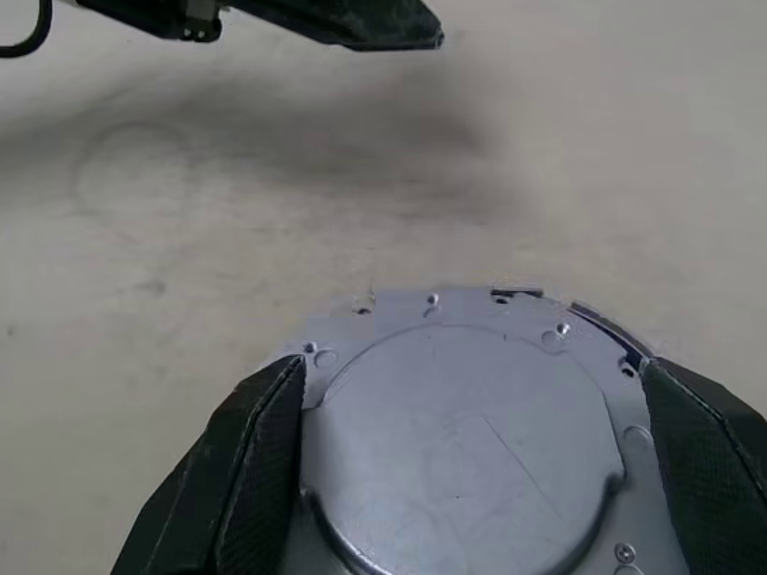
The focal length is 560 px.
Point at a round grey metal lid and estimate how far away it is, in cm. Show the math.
Location: (462, 467)
Opposite edges: (326, 529), (602, 395)
Size in the image = √((602 - 326)² + (529 - 395)²) = 307 px
Actual size ≈ 5.3 cm
Depth = focal length × actual size / size in the image = 560 × 5.3 / 307 = 9.7 cm
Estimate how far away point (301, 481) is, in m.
0.092
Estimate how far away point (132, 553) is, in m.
0.062
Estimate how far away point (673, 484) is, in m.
0.087
